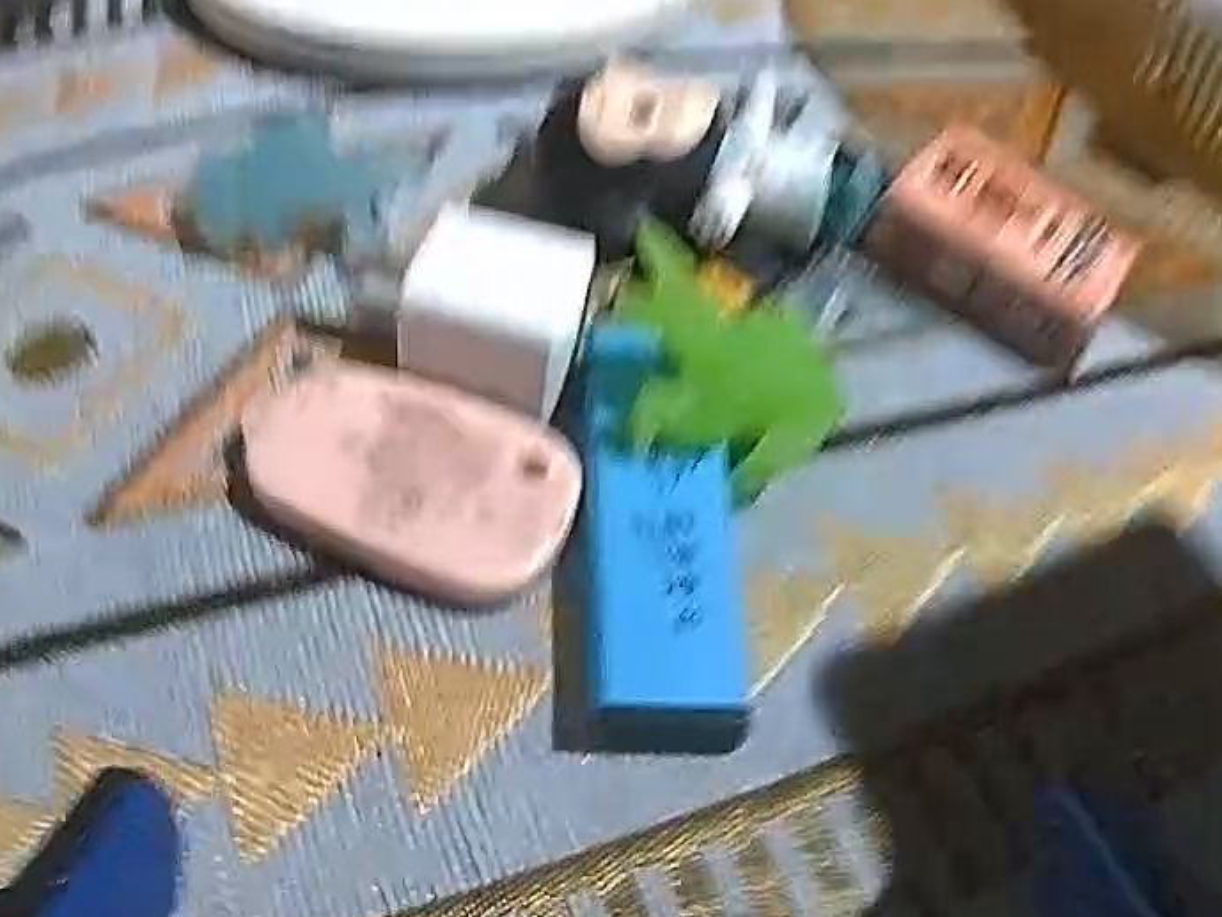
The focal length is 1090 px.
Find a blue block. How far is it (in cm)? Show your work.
Location: (658, 577)
Opposite edges: (646, 331), (652, 753)
Span in the image = √((652 − 646)² + (753 − 331)²) = 422 px
Physical span ≈ 7.0 cm
Depth = focal length × physical span ÷ span in the image = 1090 × 7.0 ÷ 422 = 18.1 cm
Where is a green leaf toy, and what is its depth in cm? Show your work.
Location: (735, 373)
Opposite edges: (661, 448), (755, 301)
Span in the image = √((755 − 661)² + (448 − 301)²) = 174 px
Physical span ≈ 3.0 cm
Depth = focal length × physical span ÷ span in the image = 1090 × 3.0 ÷ 174 = 18.8 cm
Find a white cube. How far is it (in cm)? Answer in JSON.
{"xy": [495, 329], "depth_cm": 18.0}
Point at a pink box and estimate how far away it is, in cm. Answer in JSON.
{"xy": [1001, 249], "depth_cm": 21.9}
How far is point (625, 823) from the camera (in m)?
0.155
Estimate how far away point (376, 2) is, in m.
0.254
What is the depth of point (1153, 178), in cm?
28.7
